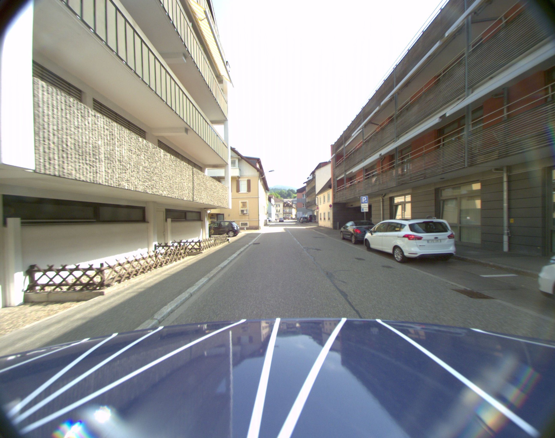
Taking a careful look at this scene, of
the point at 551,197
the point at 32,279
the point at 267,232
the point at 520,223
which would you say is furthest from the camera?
the point at 267,232

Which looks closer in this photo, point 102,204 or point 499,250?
point 102,204

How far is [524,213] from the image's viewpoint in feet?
22.6

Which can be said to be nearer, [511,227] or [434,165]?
[511,227]

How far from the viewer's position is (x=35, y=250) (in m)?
4.06

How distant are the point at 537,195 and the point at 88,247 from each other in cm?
1381

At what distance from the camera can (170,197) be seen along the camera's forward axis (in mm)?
5984

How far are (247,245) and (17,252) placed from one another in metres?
8.93

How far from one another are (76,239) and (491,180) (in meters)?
14.2

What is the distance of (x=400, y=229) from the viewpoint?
23.2 feet

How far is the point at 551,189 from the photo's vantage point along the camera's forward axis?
6.31 meters

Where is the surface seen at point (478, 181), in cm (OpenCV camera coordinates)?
(862, -170, 841)

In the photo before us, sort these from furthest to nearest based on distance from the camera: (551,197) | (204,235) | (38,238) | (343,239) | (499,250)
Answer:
(343,239) > (204,235) > (499,250) > (551,197) > (38,238)

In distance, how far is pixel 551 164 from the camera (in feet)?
20.3

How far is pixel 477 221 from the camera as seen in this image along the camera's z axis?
29.6 feet

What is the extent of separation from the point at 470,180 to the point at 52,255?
47.8 ft

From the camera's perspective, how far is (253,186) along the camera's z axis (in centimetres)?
2713

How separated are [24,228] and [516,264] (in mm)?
13061

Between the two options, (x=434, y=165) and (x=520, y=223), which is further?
(x=434, y=165)

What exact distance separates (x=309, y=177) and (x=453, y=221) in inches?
1522

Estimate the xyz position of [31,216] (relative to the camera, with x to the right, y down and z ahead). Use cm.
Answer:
(-517, -11, 408)

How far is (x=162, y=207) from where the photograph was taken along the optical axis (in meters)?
8.37

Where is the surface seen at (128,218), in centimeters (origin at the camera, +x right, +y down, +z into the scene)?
(-513, -8, 665)
